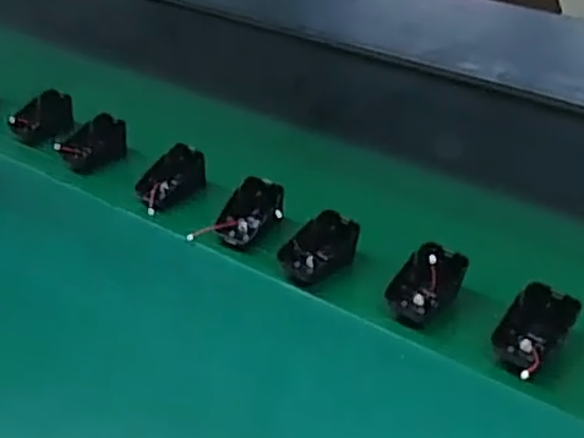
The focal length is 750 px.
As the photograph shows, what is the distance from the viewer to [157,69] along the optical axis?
3.422 ft

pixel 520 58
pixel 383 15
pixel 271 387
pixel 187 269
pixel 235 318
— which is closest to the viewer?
pixel 271 387

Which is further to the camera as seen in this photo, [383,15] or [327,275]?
[383,15]

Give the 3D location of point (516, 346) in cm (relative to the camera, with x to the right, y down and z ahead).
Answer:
(16.1, 9.2, 53.5)

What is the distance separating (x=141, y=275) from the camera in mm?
612

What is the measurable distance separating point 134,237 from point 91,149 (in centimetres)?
14.5

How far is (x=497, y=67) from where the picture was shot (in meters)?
0.953

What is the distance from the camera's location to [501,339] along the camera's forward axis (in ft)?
1.754

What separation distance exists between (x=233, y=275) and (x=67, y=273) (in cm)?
14.1

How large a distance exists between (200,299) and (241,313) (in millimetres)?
41

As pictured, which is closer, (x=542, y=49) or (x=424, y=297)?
(x=424, y=297)

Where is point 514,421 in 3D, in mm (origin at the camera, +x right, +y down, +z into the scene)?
(140, 128, 470)

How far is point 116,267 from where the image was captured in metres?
0.628

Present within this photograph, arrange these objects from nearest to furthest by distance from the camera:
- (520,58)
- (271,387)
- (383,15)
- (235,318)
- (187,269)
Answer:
(271,387) < (235,318) < (187,269) < (520,58) < (383,15)

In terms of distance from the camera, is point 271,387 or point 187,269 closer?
point 271,387

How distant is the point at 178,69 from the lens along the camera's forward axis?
3.366ft

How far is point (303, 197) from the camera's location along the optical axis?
68.4cm

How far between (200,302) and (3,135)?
1.098 ft

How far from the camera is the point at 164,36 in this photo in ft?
3.445

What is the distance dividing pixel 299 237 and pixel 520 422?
0.775ft

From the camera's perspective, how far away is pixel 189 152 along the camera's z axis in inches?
28.24

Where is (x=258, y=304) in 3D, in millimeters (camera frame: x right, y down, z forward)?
(-25, 64, 563)

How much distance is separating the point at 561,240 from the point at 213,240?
29.1 centimetres
